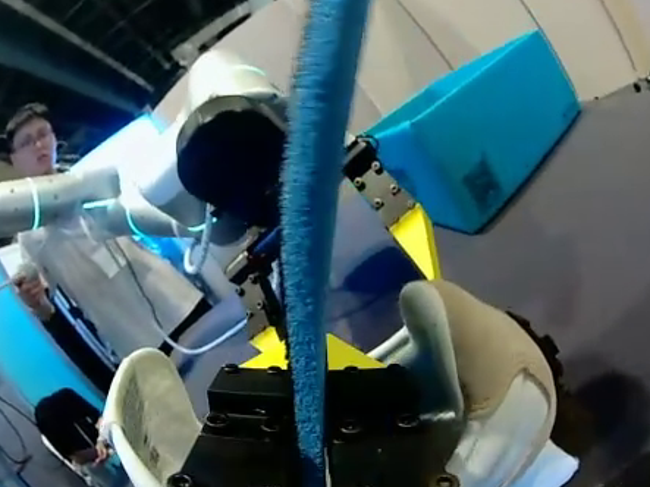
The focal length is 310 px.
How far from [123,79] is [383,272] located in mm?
6533

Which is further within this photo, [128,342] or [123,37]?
[123,37]

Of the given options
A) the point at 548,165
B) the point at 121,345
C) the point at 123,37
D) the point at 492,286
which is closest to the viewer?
the point at 492,286

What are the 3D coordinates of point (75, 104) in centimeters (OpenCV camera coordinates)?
(-472.4, -253.9, 398.0)

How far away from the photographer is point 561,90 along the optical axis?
303 mm

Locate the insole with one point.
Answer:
(323, 156)

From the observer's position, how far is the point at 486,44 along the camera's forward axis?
162.0 cm

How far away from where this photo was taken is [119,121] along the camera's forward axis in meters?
4.85

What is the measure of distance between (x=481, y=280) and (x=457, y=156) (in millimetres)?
128

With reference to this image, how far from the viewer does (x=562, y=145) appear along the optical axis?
0.30 meters

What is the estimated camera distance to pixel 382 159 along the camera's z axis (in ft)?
1.32

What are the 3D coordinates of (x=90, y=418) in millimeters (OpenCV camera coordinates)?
(-1324, 1046, 1175)

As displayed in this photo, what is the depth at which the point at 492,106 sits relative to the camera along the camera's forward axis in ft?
0.94

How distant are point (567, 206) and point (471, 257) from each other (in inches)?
4.45

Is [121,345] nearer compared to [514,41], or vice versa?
[514,41]

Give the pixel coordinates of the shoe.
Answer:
(484, 376)

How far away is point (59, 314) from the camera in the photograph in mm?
1895

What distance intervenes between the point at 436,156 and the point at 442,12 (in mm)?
2116

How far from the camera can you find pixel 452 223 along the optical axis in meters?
0.34
